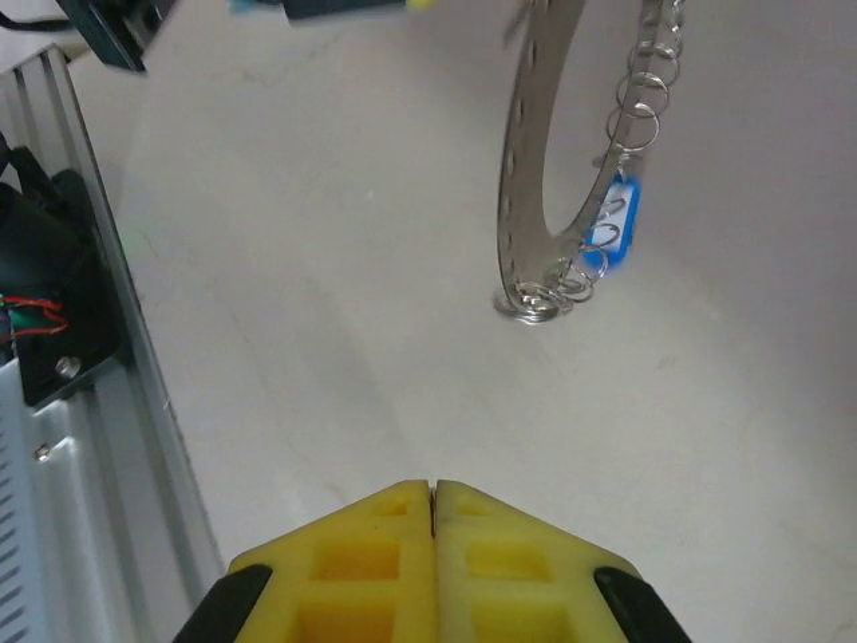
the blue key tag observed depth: 266 mm
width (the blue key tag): 18 mm
